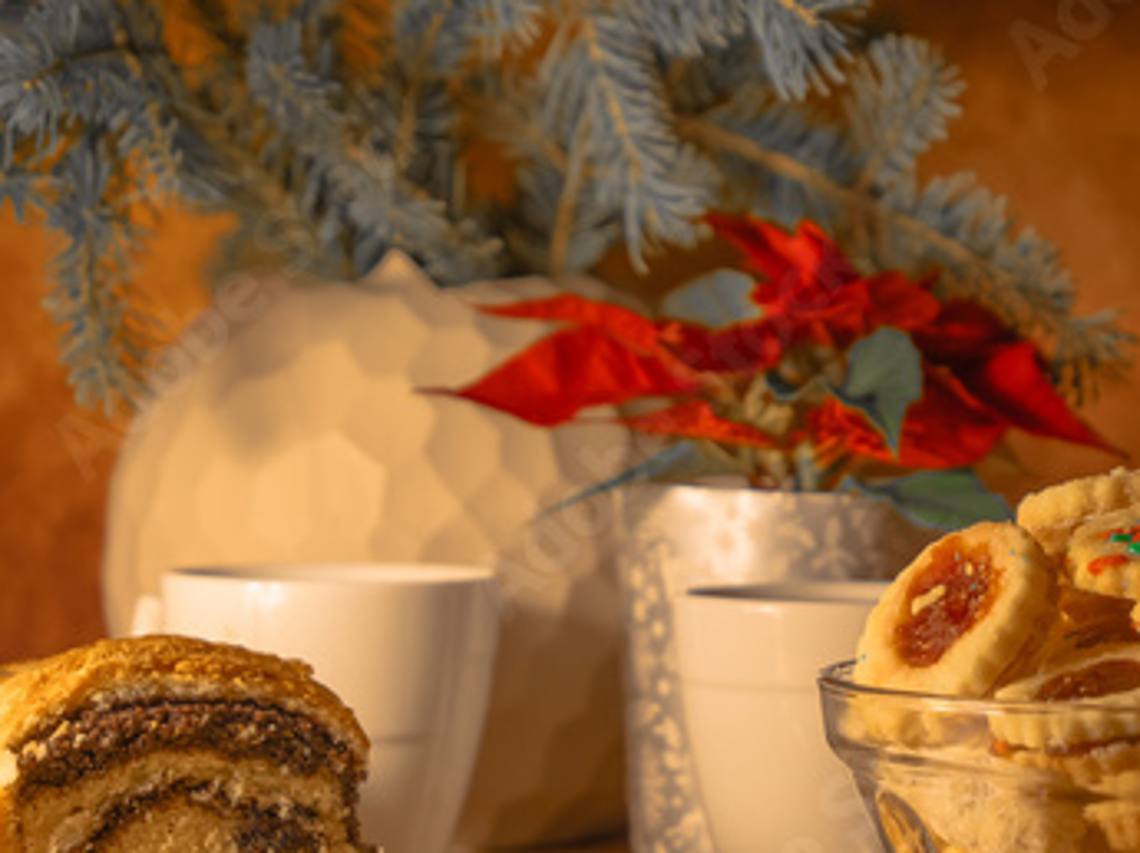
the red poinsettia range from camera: 94.4 cm.
